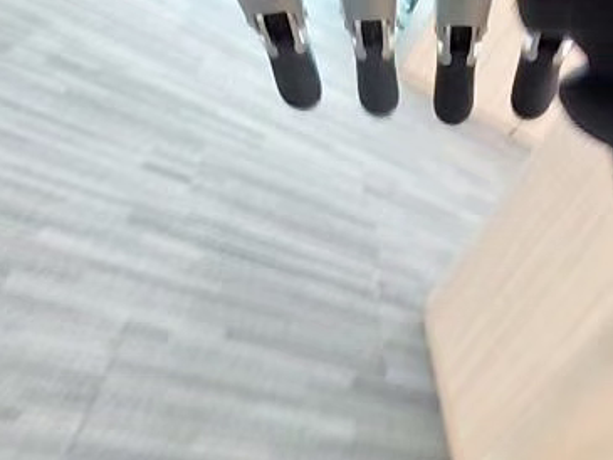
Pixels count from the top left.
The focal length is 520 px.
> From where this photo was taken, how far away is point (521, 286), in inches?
31.8
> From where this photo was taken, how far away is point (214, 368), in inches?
35.3
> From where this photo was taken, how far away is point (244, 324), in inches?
38.4
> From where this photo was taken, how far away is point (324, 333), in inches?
40.0
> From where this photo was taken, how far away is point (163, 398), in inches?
33.0
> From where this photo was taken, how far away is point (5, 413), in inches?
30.0
